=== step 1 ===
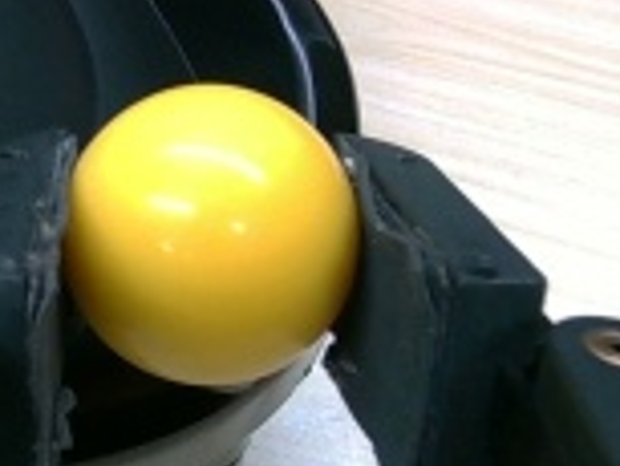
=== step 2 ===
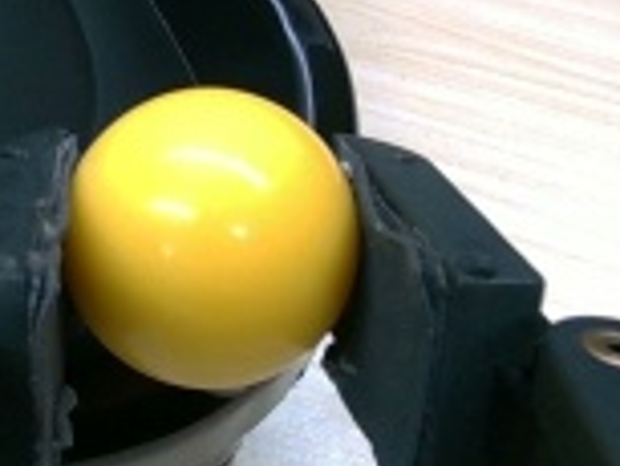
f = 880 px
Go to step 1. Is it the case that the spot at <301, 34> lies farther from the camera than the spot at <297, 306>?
Yes.

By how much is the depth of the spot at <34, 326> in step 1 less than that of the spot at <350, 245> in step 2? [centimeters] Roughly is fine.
2 cm.

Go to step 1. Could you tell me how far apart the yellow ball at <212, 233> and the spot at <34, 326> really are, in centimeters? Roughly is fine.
2 cm.

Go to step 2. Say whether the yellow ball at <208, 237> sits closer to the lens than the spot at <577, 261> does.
Yes.

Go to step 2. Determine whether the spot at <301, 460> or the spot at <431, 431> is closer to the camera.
The spot at <431, 431>.

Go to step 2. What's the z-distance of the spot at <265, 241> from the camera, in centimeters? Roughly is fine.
9 cm.

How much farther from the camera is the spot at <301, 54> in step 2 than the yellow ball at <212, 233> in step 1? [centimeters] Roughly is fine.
7 cm.

